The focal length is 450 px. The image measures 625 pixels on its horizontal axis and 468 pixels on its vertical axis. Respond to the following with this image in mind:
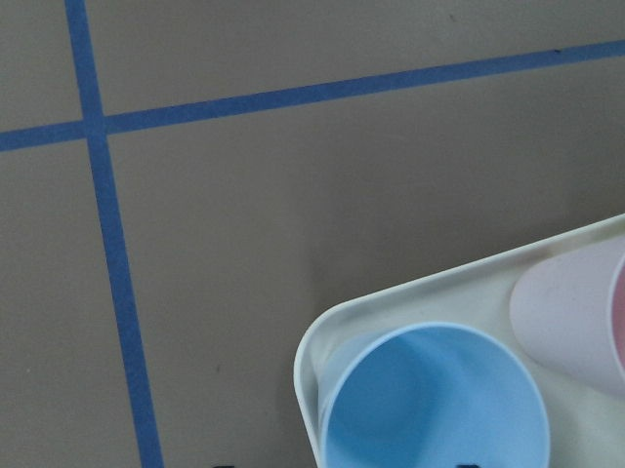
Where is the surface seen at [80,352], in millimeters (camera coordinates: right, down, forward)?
(-110, 55, 215)

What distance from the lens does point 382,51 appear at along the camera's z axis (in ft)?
0.834

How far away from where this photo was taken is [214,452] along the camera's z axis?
216 mm

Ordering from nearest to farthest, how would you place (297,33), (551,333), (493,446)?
1. (493,446)
2. (551,333)
3. (297,33)

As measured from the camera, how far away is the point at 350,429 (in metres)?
0.221

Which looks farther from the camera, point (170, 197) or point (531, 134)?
point (531, 134)

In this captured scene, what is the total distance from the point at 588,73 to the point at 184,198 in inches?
9.64

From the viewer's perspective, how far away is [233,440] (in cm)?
21.8

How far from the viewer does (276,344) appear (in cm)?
22.6

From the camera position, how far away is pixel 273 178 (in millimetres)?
237

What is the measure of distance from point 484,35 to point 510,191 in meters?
0.093

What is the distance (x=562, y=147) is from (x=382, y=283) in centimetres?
13.3

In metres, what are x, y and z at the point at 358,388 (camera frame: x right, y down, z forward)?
(0.023, 0.075, 0.224)

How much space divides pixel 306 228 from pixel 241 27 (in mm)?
115

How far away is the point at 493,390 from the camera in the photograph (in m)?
0.184

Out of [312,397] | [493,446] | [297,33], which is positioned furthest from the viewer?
[297,33]

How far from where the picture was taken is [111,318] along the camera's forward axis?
219 mm

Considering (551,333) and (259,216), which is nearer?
(551,333)

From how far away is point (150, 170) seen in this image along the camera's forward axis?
23.0cm

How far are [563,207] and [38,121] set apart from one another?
283 mm

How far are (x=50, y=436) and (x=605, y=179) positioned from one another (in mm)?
320

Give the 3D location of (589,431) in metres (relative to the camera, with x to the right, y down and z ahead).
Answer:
(0.146, 0.103, 0.238)

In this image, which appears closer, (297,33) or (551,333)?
(551,333)
